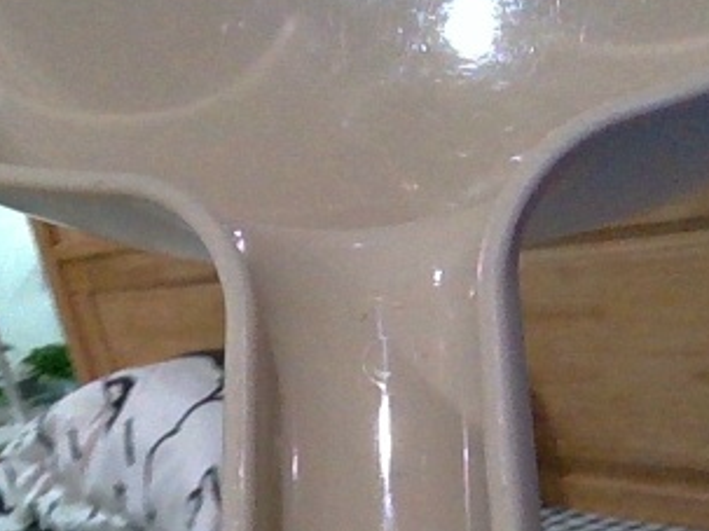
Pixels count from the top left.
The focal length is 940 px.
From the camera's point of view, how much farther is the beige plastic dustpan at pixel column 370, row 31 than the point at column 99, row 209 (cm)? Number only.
6.9
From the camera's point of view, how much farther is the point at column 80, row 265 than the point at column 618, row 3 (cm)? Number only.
111.8
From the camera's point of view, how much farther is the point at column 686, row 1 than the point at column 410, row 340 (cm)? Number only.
6.9
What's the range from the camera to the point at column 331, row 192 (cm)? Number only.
16.5
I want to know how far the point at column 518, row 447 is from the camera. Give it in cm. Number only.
8.1
